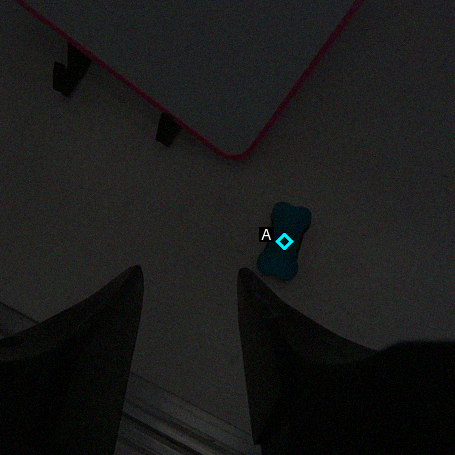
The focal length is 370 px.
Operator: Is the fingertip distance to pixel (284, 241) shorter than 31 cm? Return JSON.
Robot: {"answer": true}
